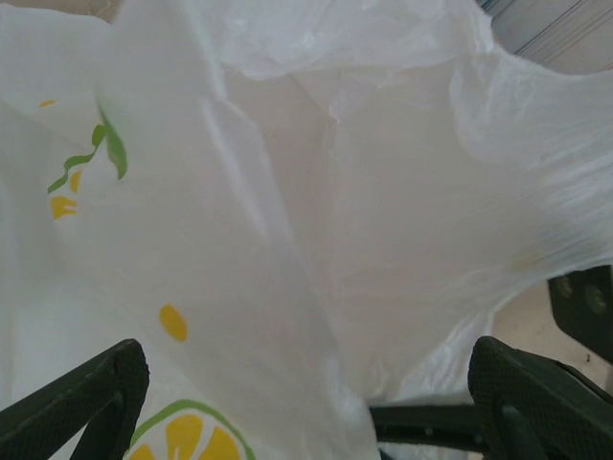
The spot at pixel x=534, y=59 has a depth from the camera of 60.0 cm.
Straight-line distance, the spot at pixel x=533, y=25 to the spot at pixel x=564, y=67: 8.4 cm.
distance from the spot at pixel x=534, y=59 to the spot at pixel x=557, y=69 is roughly 4.1 cm
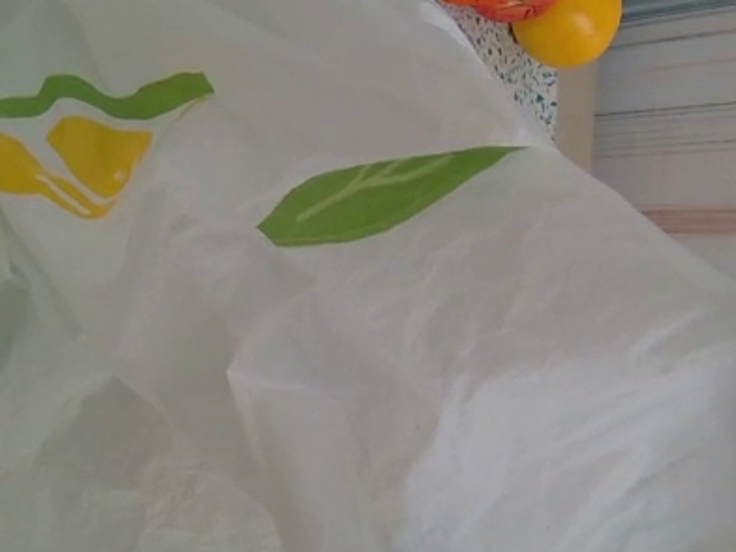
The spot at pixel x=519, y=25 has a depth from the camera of 54.3 cm.
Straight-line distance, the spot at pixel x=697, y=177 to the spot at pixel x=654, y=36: 15.9 cm.
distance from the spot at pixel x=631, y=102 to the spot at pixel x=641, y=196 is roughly 10.3 cm
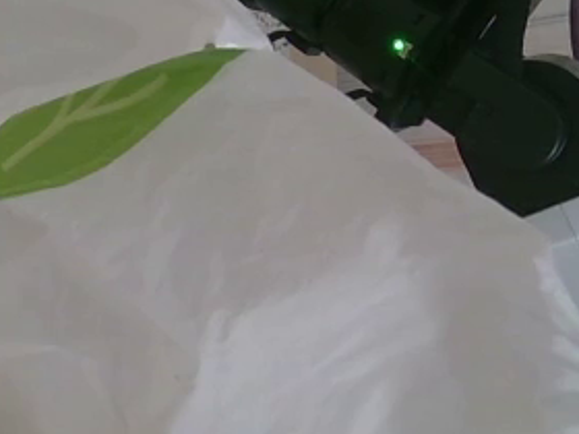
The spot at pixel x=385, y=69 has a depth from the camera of 37.8 cm.
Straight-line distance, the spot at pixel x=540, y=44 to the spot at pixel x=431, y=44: 47.4 cm.
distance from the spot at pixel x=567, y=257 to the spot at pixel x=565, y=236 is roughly 0.9 cm
